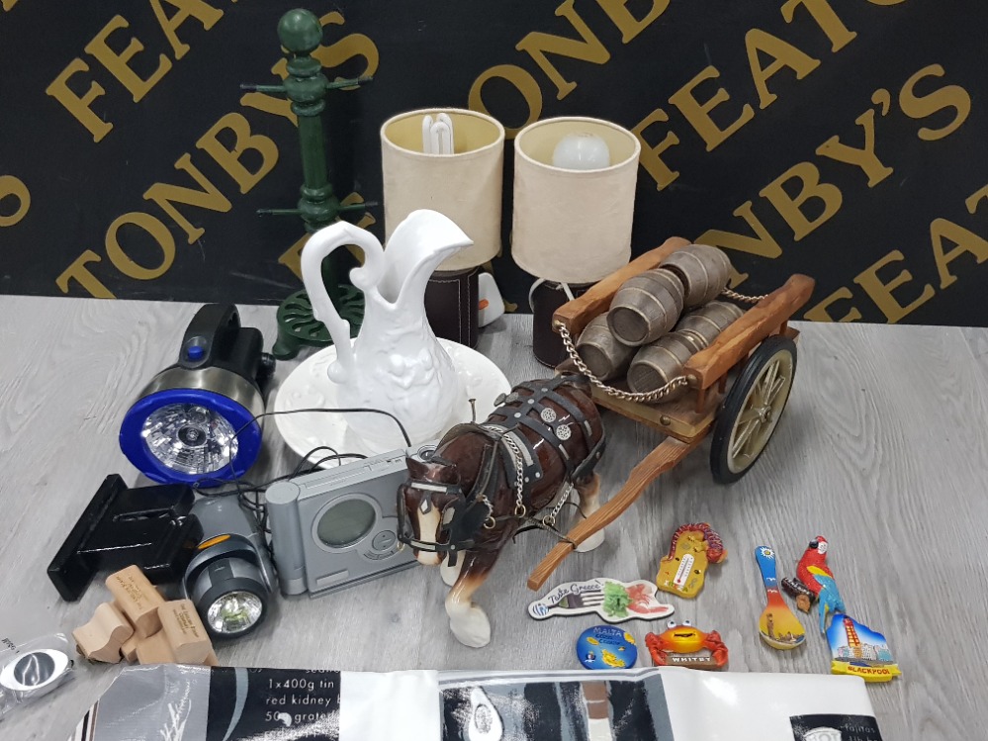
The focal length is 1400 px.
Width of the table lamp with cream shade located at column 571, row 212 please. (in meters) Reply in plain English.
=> It's about 0.11 meters across.
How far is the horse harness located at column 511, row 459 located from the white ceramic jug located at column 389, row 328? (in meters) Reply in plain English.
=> Around 0.17 meters.
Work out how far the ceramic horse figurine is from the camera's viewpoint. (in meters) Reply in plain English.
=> 1.12 meters.
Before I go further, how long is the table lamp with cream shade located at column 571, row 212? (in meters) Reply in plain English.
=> Around 0.24 meters long.
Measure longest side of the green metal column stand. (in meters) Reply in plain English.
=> 0.33 meters end to end.
